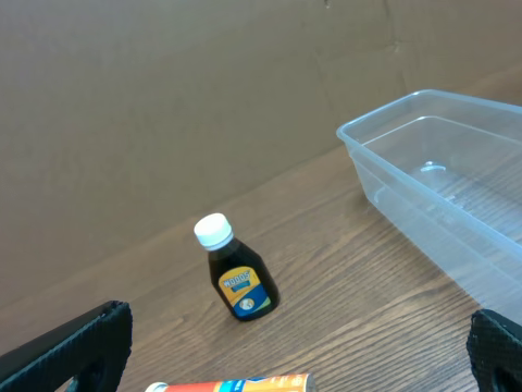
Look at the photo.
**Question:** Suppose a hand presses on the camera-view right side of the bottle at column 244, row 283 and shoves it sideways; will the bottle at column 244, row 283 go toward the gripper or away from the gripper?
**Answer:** away from the gripper

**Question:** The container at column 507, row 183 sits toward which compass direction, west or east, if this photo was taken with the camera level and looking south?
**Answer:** west

